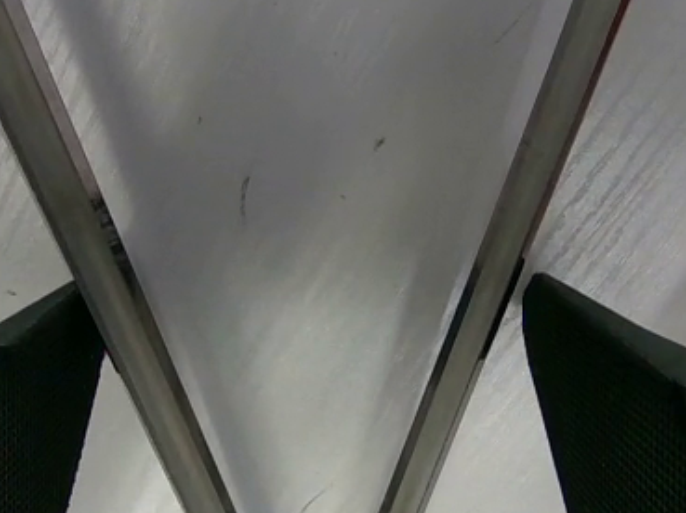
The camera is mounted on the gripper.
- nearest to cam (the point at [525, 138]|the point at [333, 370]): The point at [525, 138]
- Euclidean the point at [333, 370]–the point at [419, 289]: 2.7 cm
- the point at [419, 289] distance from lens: 15.2 cm
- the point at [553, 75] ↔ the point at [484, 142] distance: 1.7 cm
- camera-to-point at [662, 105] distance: 13.5 cm
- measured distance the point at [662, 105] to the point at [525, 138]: 2.6 cm
